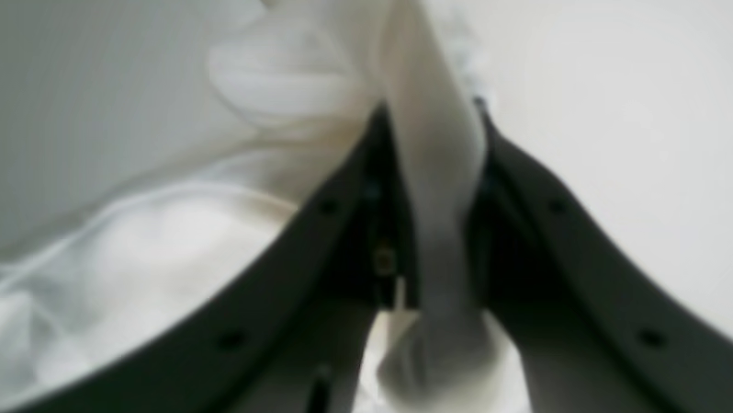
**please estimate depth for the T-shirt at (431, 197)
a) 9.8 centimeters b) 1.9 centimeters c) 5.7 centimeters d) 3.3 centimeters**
a)

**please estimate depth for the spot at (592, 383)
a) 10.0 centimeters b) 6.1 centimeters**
b)

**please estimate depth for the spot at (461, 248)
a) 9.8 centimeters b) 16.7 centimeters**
a)

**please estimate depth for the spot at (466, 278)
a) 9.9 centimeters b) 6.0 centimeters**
a)

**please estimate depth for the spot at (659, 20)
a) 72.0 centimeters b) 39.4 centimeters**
b)

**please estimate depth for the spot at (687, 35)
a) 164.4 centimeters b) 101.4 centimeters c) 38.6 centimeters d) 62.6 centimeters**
c)

